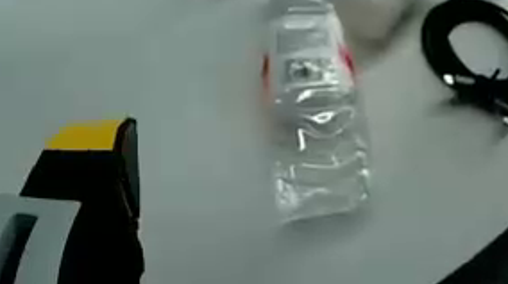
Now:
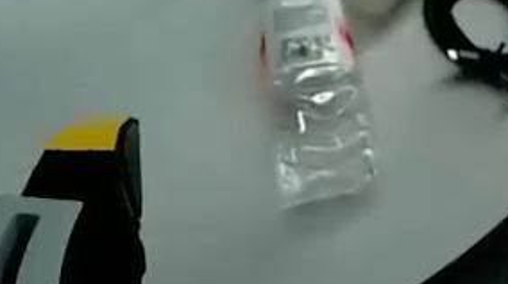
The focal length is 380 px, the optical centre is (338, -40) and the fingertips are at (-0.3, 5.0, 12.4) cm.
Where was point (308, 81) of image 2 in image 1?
[309, 101]
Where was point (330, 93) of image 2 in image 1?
[330, 113]
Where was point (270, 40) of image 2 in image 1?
[273, 60]
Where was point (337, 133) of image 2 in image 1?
[334, 152]
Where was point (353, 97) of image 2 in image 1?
[351, 117]
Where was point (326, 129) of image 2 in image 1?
[324, 148]
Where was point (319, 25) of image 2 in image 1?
[320, 48]
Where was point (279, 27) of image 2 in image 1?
[282, 48]
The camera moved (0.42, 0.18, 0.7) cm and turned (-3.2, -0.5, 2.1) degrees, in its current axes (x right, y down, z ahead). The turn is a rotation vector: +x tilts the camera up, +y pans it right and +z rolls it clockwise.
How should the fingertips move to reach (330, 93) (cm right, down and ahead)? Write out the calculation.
Match in image 1: (330, 113)
Lens distortion: small
Corrected for the turn = (330, 113) rotated by (3.2, 0.5, -2.1) degrees = (339, 89)
Disparity in x = 339 - 330 = 9 px, too small to triangulate
Estimated depth ≈ 18.2 cm
Right of the camera ≈ -0.4 cm
Down from the camera ≈ 6.7 cm
Offset = (right, down, depth) - fingertips = (-0.4, 6.7, 18.2) - (-0.3, 5.0, 12.4) = (-0.1, 1.7, 5.8) cm
Between the fingers? no
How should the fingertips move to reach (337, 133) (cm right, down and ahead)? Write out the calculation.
Match in image 1: (334, 152)
Lens distortion: too large to triangulate
Estimated depth ≈ 17.4 cm
Right of the camera ≈ -0.1 cm
Down from the camera ≈ 8.5 cm
Offset = (right, down, depth) - fingertips = (-0.1, 8.5, 17.4) - (-0.3, 5.0, 12.4) = (0.2, 3.5, 5.0) cm
Between the fingers? no
